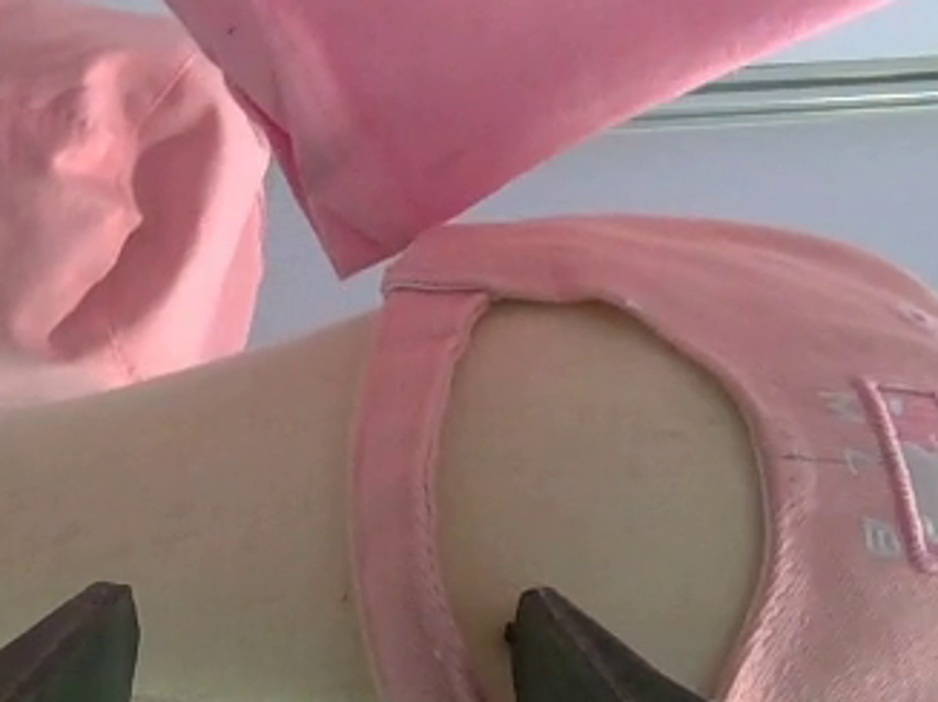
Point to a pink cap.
(856,505)
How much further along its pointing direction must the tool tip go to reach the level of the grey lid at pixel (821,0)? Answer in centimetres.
Not visible.
